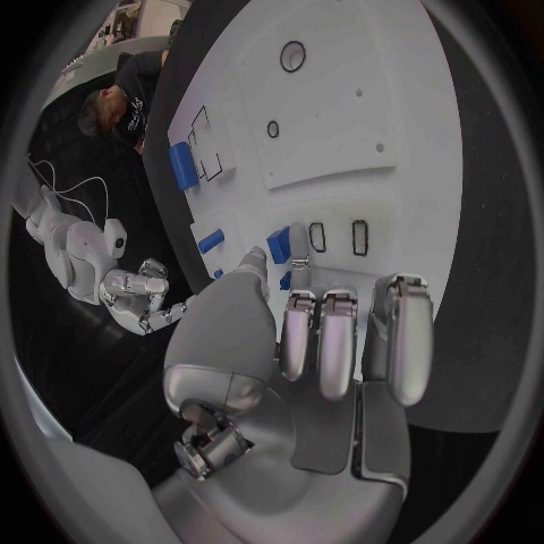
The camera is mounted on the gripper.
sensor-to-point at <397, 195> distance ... 85 millimeters
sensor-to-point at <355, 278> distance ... 136 millimeters
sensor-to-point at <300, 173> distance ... 118 millimeters
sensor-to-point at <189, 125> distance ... 182 millimeters
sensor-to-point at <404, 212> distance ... 86 millimeters
